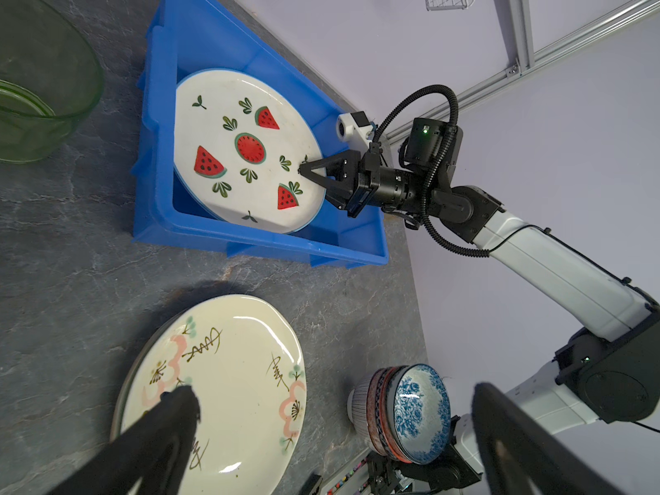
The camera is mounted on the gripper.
Which of the point at <189, 444> and the point at <592, 58> is the camera farther from?
=> point at <592, 58>
Less than 0.6 meters from the camera: is that where the point at <139, 255> is? Write 1 for yes and 0 for no.
=> 1
Checking: how far is the point at <407, 92> from my camera right now? Measure in m. Leave out the unit.
=> 0.773
From the camera's viewpoint, is the point at <560, 72> closer in than the point at <470, 442>? Write 1 for yes and 0 for no.
=> 0
How far away from the viewer does the point at <163, 415> sit? Measure in m. Leave out the unit.
=> 0.079
how far between the point at <163, 415> and the point at <189, 444>
Measure in m. Leave out the unit.
=> 0.021
